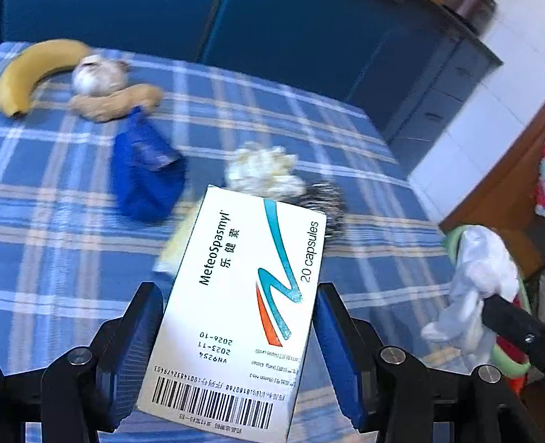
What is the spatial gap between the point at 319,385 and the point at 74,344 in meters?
0.152

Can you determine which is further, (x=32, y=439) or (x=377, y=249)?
(x=377, y=249)

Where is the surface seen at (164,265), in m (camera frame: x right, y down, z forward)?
(-0.066, 0.027, 0.198)

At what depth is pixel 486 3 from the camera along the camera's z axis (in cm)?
94.5

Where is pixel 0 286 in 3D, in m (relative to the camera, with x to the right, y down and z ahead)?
(-0.159, 0.042, 0.150)

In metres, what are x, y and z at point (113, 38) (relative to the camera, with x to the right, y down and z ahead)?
(-0.269, -0.314, 0.470)

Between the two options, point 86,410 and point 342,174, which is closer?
point 86,410

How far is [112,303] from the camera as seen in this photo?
18.1 cm

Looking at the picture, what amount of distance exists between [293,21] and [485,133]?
3.622 feet

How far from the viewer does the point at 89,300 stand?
17.5 centimetres

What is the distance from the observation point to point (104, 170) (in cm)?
23.9

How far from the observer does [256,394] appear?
9.5 cm

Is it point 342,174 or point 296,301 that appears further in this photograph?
point 342,174

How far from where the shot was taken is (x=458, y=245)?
42.2 centimetres

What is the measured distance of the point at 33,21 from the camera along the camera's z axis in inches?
14.35

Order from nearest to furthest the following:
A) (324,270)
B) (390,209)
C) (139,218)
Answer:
(139,218) < (324,270) < (390,209)

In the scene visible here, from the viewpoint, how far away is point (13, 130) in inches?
8.64

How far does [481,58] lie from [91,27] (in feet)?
4.397

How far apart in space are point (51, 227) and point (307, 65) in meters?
0.703

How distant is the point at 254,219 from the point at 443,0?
4.743 ft

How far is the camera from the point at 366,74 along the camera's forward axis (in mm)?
854

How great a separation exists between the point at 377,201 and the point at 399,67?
72.8 centimetres

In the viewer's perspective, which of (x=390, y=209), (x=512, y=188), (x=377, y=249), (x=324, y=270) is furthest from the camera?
(x=512, y=188)
